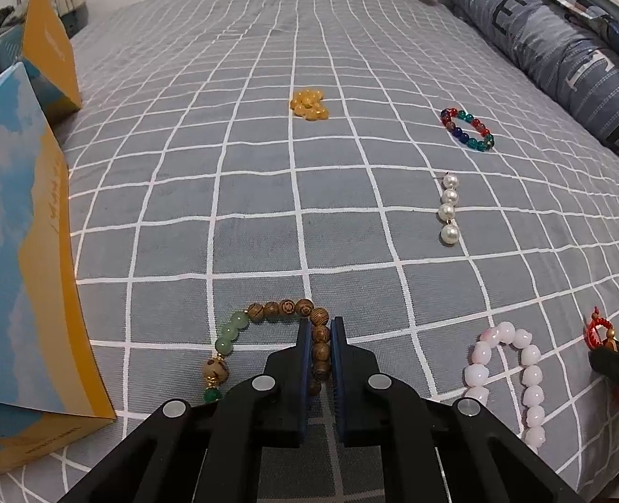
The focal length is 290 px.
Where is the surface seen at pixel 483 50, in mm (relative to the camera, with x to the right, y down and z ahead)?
(477, -572, 544)

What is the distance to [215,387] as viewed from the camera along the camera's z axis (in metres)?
0.113

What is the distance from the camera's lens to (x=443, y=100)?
28.0 cm

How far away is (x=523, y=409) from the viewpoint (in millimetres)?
103

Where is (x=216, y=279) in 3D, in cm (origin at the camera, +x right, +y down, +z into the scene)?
(-4.8, 1.4, 14.2)

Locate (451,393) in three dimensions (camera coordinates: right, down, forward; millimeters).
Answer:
(66, 66, 110)

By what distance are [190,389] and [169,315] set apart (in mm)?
39

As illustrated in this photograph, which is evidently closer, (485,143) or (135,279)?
(135,279)

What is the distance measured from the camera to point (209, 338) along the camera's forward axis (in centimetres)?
12.6

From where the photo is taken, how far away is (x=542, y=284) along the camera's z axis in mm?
148

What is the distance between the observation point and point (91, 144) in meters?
0.205

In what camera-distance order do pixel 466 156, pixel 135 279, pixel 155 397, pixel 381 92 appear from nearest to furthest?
pixel 155 397, pixel 135 279, pixel 466 156, pixel 381 92

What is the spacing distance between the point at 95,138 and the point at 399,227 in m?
0.288

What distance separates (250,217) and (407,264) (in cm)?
9.2

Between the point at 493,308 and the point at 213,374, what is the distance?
152mm

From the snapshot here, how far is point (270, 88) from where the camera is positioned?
26.0 centimetres

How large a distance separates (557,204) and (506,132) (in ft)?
0.367

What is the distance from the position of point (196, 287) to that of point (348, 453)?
0.108 metres

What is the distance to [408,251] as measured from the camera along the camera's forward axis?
0.155 meters

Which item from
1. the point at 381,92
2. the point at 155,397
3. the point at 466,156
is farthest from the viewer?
the point at 381,92

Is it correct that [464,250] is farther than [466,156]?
No

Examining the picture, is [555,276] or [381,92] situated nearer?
[555,276]

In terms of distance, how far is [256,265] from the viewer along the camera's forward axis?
0.481 ft
